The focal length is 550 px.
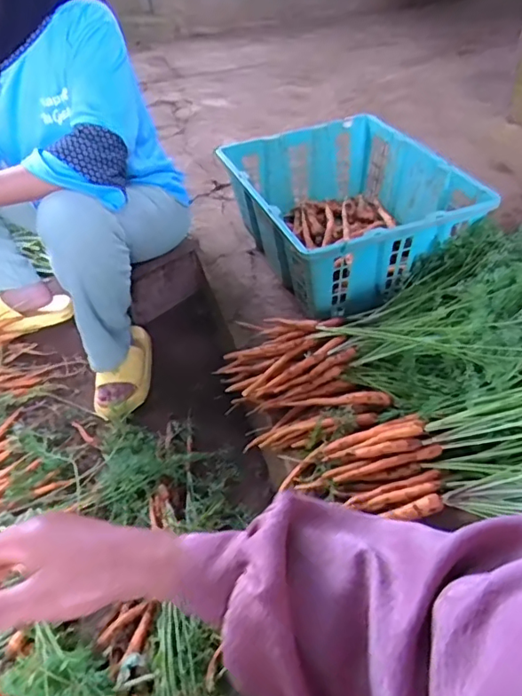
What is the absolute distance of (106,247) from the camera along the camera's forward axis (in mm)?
936

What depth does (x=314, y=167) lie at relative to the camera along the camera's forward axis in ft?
4.439

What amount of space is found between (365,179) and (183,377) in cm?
70.1

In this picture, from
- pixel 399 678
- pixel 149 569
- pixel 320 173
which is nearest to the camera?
pixel 399 678

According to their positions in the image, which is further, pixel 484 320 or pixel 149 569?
pixel 484 320

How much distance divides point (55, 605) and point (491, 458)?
65.2 cm

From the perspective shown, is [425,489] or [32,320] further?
[32,320]

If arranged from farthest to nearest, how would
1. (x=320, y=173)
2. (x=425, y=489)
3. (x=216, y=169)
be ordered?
1. (x=216, y=169)
2. (x=320, y=173)
3. (x=425, y=489)

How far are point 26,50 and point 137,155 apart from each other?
0.247m

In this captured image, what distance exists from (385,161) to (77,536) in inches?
47.12

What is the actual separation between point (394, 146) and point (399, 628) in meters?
1.157

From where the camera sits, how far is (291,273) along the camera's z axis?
3.609 ft

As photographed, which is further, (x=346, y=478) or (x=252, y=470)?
(x=252, y=470)

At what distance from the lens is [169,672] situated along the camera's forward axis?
72.7cm

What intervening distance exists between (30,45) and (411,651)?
1015 mm

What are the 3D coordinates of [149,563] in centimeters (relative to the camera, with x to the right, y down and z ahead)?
(-7.2, 13.8, 35.4)

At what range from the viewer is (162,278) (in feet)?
4.478

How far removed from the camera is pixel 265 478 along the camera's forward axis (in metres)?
0.983

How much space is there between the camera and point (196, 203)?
1531 millimetres

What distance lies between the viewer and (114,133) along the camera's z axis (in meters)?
0.899

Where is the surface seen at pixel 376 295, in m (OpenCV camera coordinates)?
(0.229, -0.105, 1.092)

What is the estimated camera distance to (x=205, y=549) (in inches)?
14.35

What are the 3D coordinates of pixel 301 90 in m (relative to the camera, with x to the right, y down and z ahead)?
(0.159, -1.011, 2.169)
